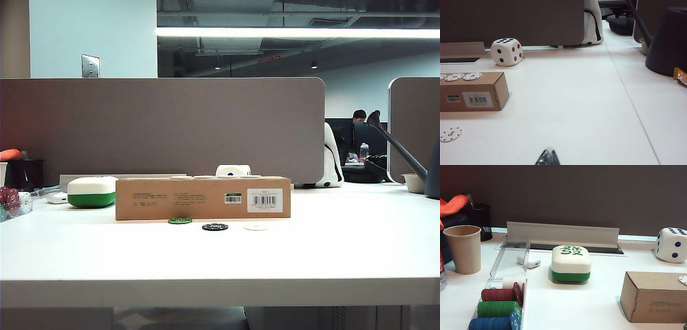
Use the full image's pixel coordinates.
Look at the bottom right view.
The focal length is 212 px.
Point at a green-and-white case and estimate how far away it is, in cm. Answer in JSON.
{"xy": [570, 263], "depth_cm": 44.4}
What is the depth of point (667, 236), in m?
0.591
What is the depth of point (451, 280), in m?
0.452
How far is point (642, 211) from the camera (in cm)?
70.8
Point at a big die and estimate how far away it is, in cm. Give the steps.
Position in the image: (674, 244)
Edge pixels: (670, 262), (678, 228)
Size in pixels = √((678 − 670)² + (262 − 228)²) = 35 px
True size ≈ 10.1 cm
Depth = focal length × true size / size in pixels = 212 × 10.1 / 35 = 61.2 cm
